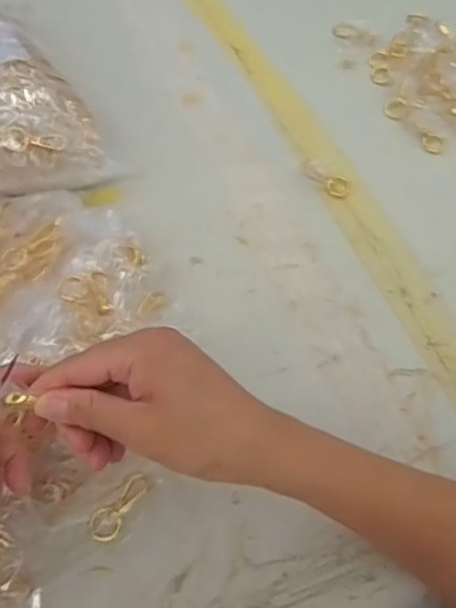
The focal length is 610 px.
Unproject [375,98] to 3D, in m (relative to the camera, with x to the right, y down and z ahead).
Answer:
(0.156, -0.217, 0.609)

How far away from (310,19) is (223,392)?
0.510 meters

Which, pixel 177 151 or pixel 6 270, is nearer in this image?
pixel 6 270

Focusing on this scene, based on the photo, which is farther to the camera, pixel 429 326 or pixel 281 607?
pixel 429 326

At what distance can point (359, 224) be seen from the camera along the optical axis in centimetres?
55.1

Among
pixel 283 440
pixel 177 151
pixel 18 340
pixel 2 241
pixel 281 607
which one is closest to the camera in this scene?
pixel 283 440

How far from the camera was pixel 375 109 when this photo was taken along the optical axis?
1.982ft

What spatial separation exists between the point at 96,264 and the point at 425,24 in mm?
445

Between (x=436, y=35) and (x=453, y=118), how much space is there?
0.113 metres

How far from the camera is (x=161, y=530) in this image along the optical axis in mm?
455

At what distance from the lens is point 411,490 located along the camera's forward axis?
360 millimetres

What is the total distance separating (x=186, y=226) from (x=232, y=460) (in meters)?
0.262

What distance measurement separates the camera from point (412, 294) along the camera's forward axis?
0.515 metres

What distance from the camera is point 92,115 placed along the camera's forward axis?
22.66 inches

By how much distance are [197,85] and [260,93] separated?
6.7cm

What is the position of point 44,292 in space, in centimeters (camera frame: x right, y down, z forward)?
(-13.7, -1.1, 48.7)

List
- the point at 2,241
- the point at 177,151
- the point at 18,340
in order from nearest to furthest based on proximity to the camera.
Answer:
the point at 18,340 → the point at 2,241 → the point at 177,151

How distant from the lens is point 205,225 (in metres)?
0.555

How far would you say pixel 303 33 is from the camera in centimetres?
66.3

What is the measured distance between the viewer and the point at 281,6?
2.260 ft

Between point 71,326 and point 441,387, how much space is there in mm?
290

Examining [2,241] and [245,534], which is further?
[2,241]

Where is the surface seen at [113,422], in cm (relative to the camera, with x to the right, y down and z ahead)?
(-6.2, 6.6, 36.1)
